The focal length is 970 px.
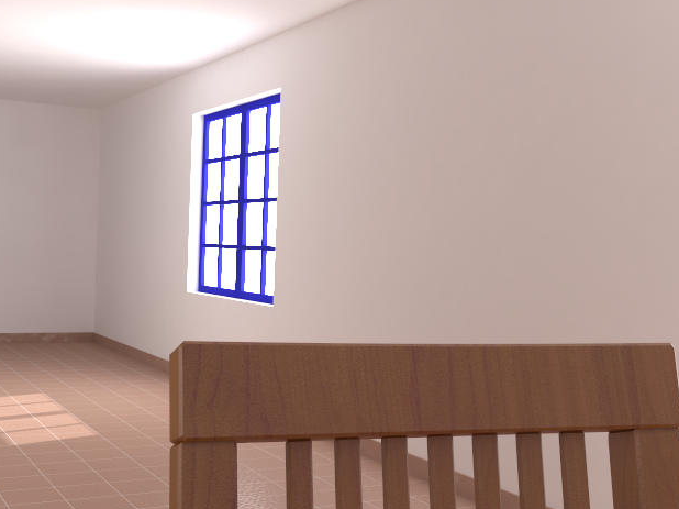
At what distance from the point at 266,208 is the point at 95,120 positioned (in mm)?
4407

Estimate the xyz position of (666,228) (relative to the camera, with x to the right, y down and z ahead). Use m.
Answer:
(1.15, -0.09, 3.41)

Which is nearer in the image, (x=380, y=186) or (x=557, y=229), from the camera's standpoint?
(x=557, y=229)

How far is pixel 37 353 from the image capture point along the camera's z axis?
9297 mm

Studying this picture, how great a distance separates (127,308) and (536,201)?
613 cm

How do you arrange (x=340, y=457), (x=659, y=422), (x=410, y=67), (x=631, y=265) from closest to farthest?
(x=340, y=457) < (x=659, y=422) < (x=631, y=265) < (x=410, y=67)

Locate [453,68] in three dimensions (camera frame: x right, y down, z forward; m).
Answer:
(0.54, -0.88, 4.62)

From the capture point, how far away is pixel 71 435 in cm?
550

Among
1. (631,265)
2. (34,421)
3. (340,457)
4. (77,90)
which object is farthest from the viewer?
(77,90)

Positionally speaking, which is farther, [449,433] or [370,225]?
[370,225]

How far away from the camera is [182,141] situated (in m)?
8.09

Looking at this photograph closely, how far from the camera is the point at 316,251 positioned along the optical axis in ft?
19.2

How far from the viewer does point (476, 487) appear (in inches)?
24.1

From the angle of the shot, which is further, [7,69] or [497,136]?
[7,69]

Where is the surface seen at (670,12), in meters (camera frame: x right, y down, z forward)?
(1.17, -0.85, 3.42)

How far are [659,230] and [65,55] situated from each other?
211 inches

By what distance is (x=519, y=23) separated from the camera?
13.7ft

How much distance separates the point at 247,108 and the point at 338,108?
164cm

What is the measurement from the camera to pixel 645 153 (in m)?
3.51

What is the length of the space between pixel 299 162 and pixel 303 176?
0.12 m

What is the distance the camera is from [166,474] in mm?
4664

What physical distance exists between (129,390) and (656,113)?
4.84m

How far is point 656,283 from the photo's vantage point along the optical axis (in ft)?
11.3
